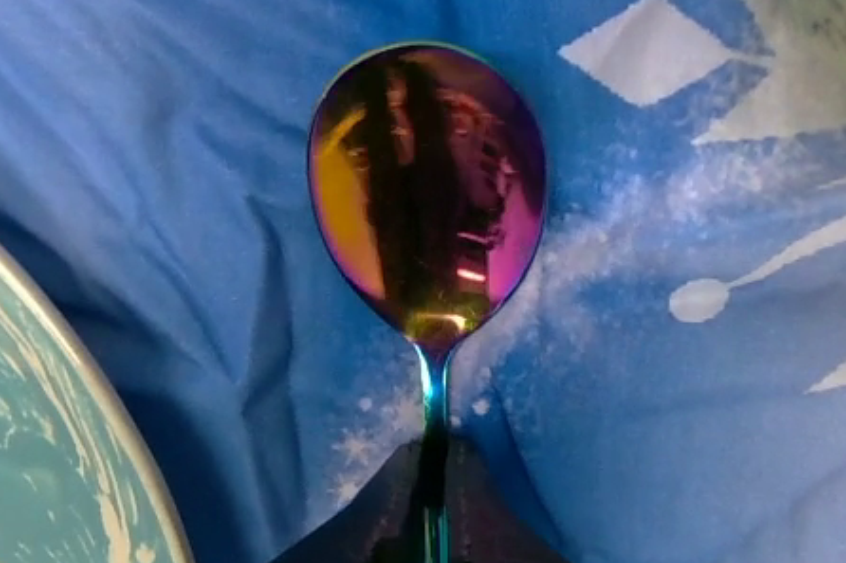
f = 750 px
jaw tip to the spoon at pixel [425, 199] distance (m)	0.055
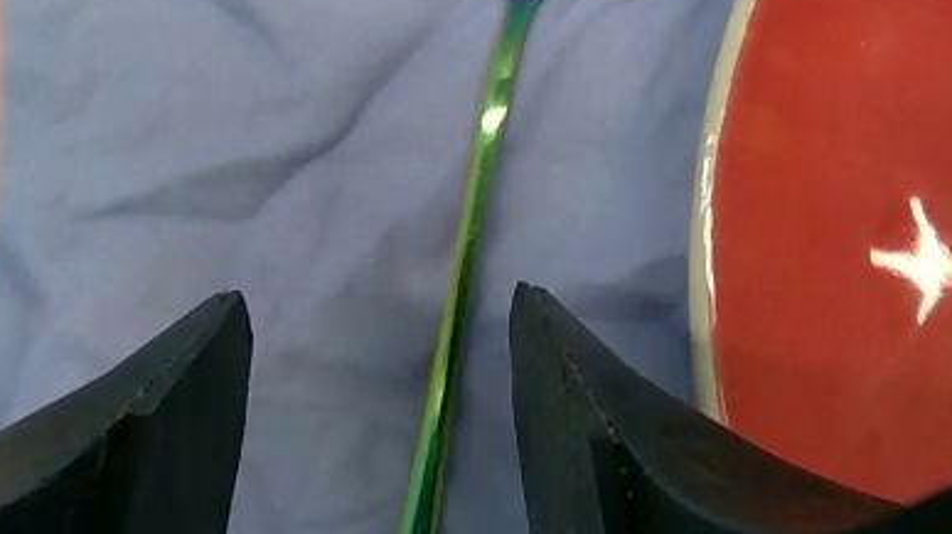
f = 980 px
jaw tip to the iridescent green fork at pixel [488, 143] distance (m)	0.043
